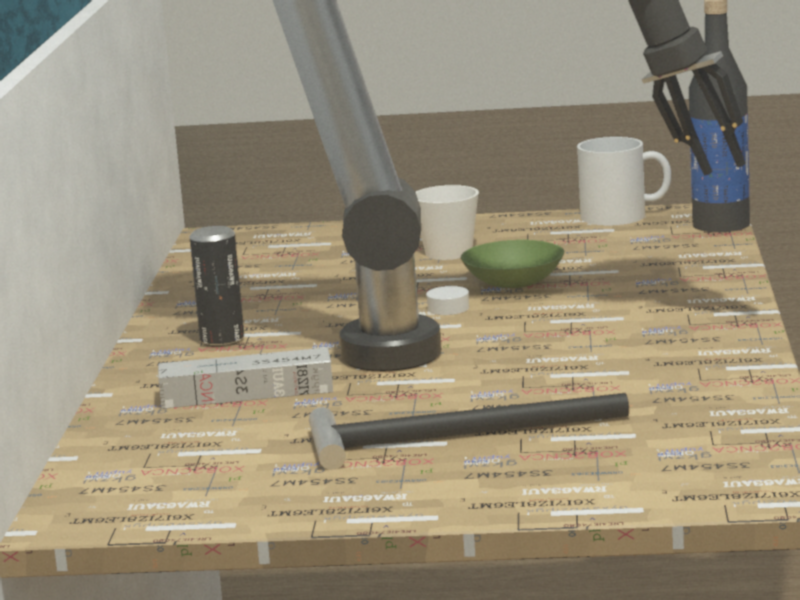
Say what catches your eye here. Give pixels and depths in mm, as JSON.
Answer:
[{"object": "cup", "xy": [447, 220], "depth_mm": 2828}, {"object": "box", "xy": [245, 378], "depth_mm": 2382}]

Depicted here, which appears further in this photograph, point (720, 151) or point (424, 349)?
point (720, 151)

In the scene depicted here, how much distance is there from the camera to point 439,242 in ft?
9.331

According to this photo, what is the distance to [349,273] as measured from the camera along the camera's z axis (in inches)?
111.18

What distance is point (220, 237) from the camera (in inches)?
99.77

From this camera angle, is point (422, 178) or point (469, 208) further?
point (422, 178)

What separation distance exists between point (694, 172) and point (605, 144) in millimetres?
167

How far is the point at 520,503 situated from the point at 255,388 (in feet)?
1.407

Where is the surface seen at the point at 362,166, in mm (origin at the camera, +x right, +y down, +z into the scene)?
(-41, -145, 2400)

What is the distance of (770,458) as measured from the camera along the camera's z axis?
213.0cm

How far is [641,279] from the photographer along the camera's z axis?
8.904 ft

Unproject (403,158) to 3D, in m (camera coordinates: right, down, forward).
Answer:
(0.010, -0.424, 6.608)

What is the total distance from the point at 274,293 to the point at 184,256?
0.775 feet

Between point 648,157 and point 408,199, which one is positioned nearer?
point 408,199

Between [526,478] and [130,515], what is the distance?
1.248 ft

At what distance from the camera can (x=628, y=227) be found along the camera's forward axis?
2.940 metres

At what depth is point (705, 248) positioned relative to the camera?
2.822m

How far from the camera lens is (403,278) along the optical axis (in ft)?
8.020
